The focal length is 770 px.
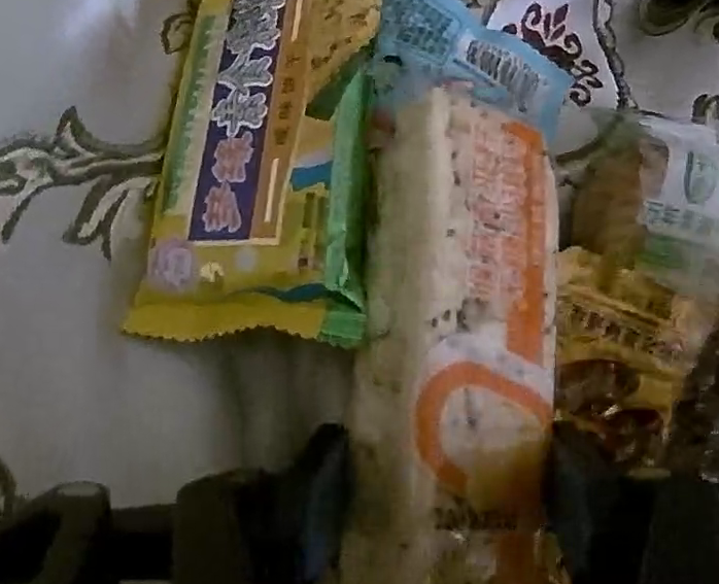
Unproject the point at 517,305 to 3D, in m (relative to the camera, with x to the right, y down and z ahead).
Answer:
(0.031, 0.003, 0.150)

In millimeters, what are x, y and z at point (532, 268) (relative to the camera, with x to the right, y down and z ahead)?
(35, -5, 154)

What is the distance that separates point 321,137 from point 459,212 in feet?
0.13

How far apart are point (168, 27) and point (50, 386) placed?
97mm

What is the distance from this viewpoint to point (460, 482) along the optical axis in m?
0.14

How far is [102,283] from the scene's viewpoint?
174 mm

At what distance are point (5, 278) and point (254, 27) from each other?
8.8 centimetres

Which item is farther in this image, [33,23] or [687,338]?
[687,338]

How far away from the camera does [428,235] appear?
14.7cm

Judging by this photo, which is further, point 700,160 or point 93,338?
point 700,160

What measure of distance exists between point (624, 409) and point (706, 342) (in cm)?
2.9

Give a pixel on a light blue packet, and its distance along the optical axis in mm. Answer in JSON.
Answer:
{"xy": [463, 49], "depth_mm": 200}

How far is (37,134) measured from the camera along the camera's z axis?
0.545 ft

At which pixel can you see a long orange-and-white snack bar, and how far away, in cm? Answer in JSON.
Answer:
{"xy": [483, 286], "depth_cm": 14.8}

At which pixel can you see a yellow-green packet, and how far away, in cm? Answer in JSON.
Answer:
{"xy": [257, 152], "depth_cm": 17.6}

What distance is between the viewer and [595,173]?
20.2cm

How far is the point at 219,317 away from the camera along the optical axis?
0.17 m

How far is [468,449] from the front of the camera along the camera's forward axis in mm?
137

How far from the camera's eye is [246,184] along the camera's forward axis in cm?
17.4
